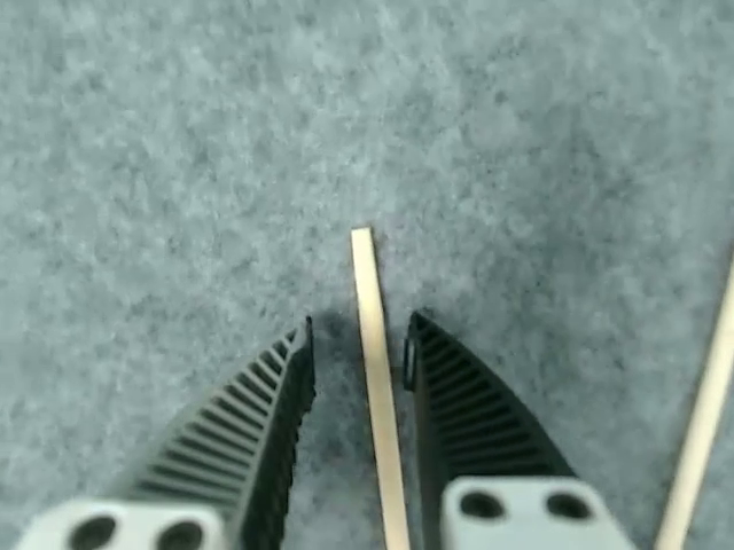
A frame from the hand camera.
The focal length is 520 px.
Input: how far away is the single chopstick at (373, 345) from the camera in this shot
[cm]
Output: about 12.4cm
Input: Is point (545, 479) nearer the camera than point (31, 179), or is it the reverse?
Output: point (545, 479)
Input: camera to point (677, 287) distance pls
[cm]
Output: about 13.4cm
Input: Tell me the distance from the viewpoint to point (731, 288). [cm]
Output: about 13.5cm
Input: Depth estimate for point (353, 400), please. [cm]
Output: about 12.7cm
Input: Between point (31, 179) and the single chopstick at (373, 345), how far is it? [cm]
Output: about 8.4cm
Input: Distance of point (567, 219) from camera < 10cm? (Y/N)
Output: N
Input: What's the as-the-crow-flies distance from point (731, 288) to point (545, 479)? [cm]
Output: about 9.3cm
